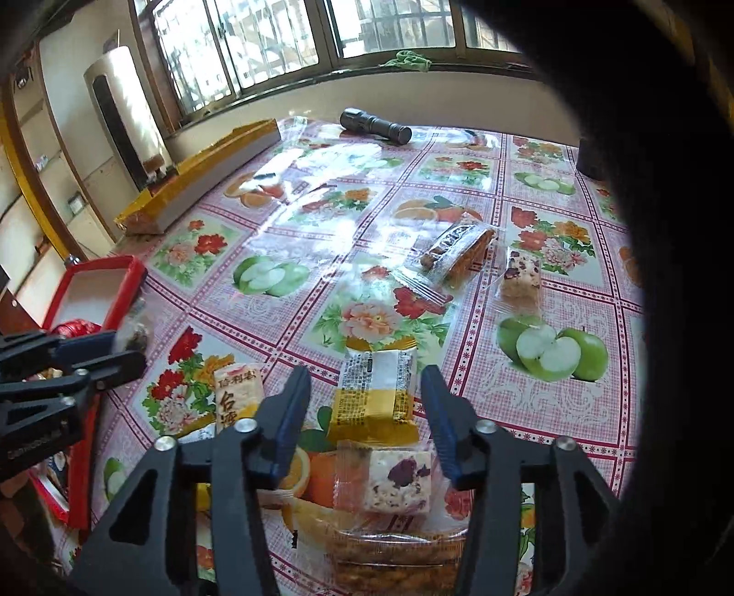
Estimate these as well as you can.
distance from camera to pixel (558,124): 0.709 meters.
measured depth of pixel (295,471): 0.138 meters.
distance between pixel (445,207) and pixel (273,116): 1.319 meters.
